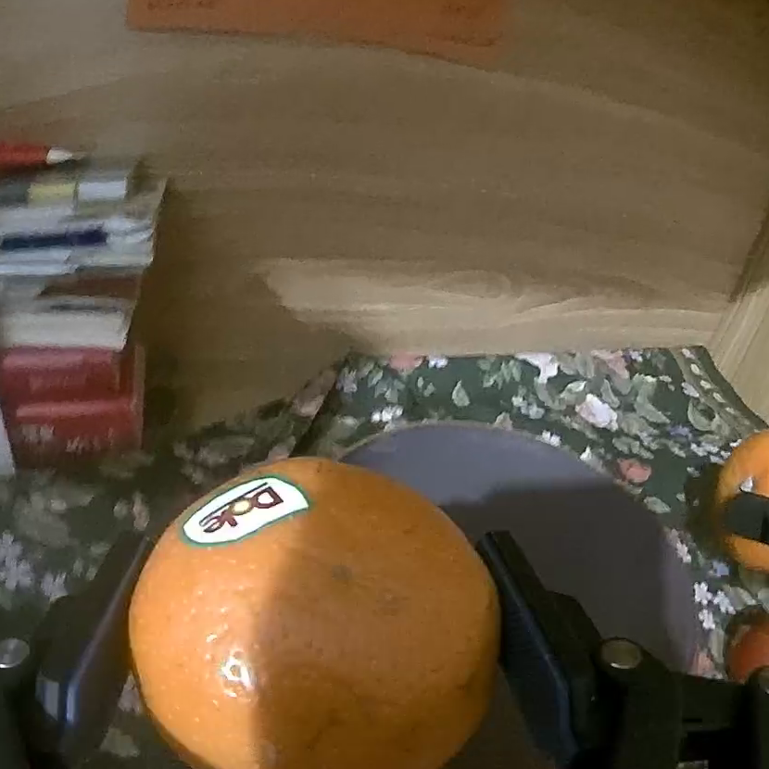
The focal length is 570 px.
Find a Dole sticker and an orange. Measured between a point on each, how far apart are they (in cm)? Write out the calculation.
Dole sticker: at (258, 503), depth ≈ 9.0 cm
Orange: at (314, 620), depth ≈ 7.3 cm
Gap in the image plane ≈ 1.6 cm
Depth gap = 9.0 - 7.3 = 1.7 cm
Distance = √(gap in the image plane² + depth gap²) = √(1.6² + 1.7²) = 2.3 cm
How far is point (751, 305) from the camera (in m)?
0.408
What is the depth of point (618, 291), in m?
0.404
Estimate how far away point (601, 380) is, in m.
0.395
